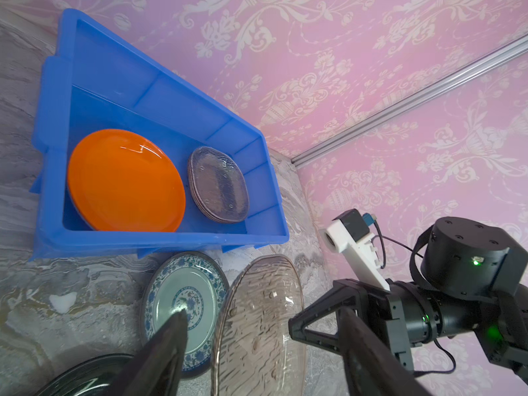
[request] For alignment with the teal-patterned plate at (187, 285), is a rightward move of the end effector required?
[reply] No
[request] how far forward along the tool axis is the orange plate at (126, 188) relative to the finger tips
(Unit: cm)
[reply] Close to 20.2 centimeters.
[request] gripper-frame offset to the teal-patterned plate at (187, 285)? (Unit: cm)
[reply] You'd move 11.4 centimeters left, 17.7 centimeters down and 17.9 centimeters forward.
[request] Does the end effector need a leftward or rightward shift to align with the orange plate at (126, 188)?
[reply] For the orange plate at (126, 188), it's left.
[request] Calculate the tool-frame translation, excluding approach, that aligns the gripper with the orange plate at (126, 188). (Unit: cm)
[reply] To center the orange plate at (126, 188) on the tool axis, the gripper moves 18.1 centimeters left and 3.8 centimeters down.
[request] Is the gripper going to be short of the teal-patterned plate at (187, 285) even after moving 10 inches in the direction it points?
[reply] No
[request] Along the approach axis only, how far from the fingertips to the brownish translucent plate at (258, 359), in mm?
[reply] Around 64 millimeters forward.
